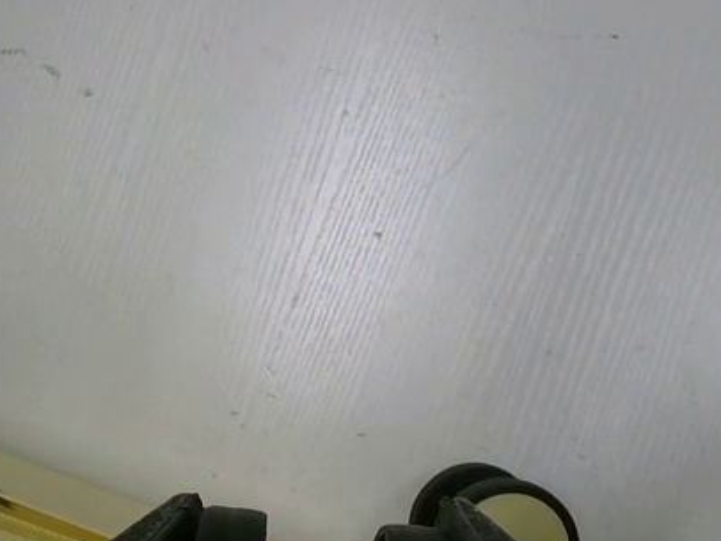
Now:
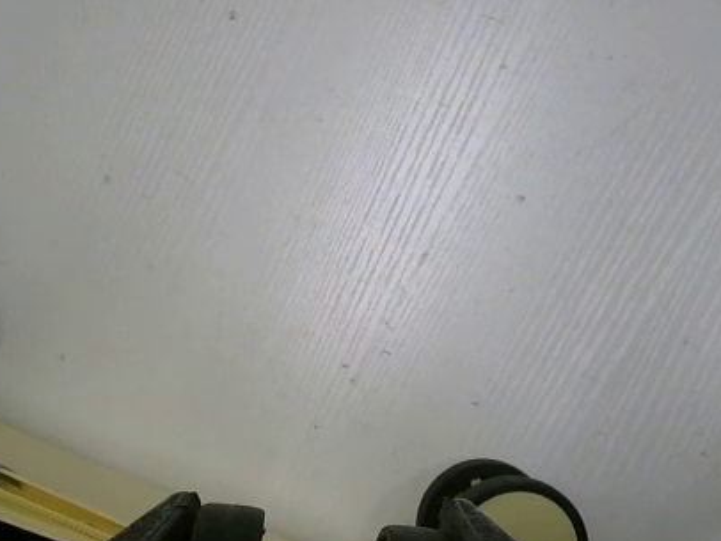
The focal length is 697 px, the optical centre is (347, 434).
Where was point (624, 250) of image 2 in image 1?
[480, 273]
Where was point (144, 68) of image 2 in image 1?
[10, 151]
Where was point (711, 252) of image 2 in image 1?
[560, 265]
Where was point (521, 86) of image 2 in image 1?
[364, 129]
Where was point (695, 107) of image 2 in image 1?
[526, 131]
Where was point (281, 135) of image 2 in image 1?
[147, 201]
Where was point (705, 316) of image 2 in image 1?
[563, 326]
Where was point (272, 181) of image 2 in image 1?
[144, 246]
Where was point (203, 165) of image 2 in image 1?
[77, 238]
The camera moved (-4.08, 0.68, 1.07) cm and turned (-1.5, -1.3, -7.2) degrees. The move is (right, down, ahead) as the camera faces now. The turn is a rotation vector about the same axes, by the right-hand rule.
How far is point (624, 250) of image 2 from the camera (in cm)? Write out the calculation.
In image 1: (480, 273)
Lens distortion: small
Corrected for the turn = (480, 273) rotated by (1.5, 1.3, 7.2) degrees = (518, 272)
Parallax in x = 518 - 624 = -106 px
Pixels from centre = 518 - 347 = 171 px
Depth = (focal length * move right - pixels from centre * move ahead) / parallax = (697 * (-4.08) - 171 * 1.07) / (-106) = (-2843.76 - 182.97) / (-106) = -3026.73 / (-106) = 28.6 cm
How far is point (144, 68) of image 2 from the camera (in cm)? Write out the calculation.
In image 1: (10, 151)
Lens distortion: small
Corrected for the turn = (10, 151) rotated by (1.5, 1.3, 7.2) degrees = (65, 93)
Parallax in x = 65 - 144 = -79 px
Pixels from centre = 65 - 347 = -282 px
Depth = (focal length * move right - pixels from centre * move ahead) / parallax = (697 * (-4.08) - (-282) * 1.07) / (-79) = (-2843.76 - (-301.74)) / (-79) = -2542.02 / (-79) = 32.2 cm
